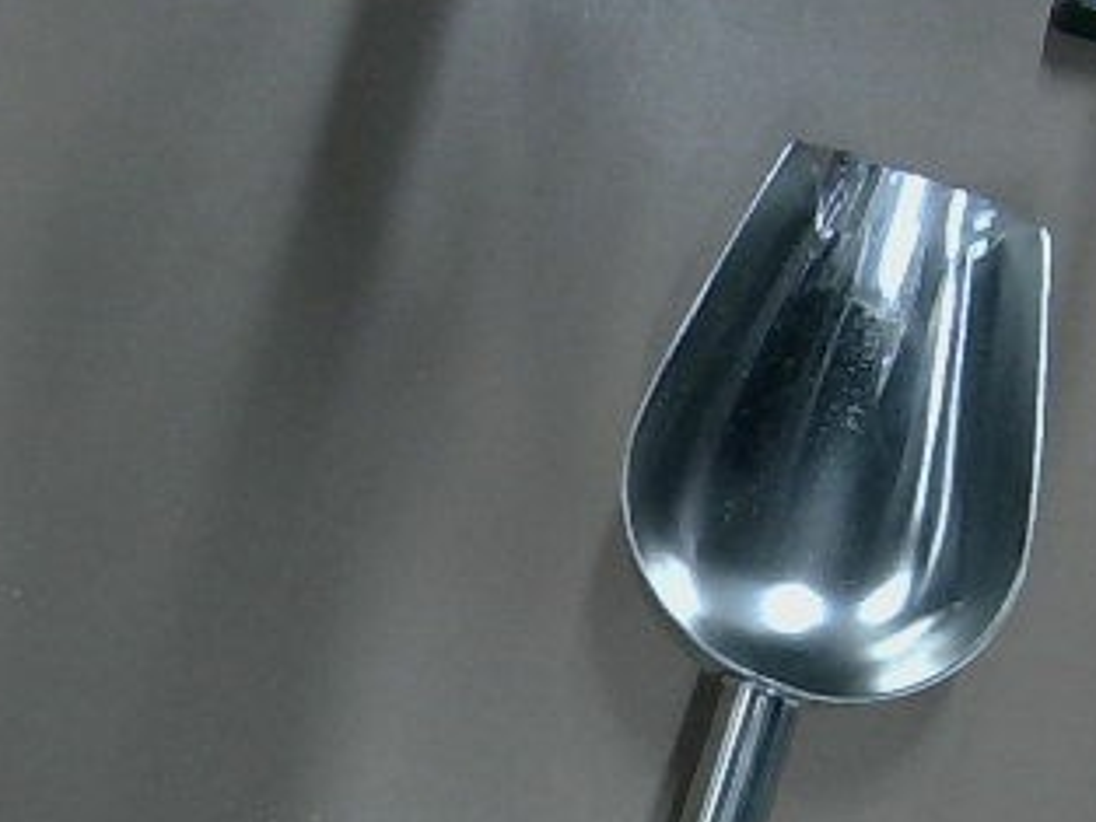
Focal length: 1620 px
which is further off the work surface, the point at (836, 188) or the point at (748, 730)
The point at (748, 730)
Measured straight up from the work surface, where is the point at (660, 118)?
0.0in
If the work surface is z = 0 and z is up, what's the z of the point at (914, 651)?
1.6in
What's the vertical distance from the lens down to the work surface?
16.2in
